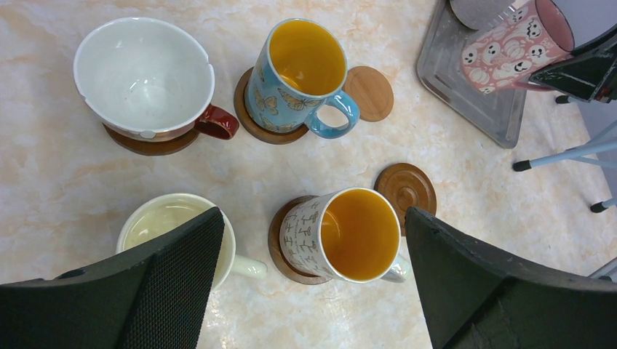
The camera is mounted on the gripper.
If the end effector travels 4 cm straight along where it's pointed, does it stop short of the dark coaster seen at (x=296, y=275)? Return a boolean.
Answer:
true
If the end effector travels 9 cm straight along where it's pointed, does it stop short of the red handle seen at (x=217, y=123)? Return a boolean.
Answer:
true
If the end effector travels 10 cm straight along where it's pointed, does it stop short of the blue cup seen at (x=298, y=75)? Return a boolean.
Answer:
true
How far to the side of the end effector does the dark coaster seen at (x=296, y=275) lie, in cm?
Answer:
2.1 cm to the left
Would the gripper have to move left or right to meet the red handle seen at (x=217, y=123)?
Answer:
left
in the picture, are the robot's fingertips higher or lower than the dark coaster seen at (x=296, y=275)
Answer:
higher
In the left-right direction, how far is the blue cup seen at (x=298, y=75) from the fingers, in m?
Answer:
0.018 m to the left
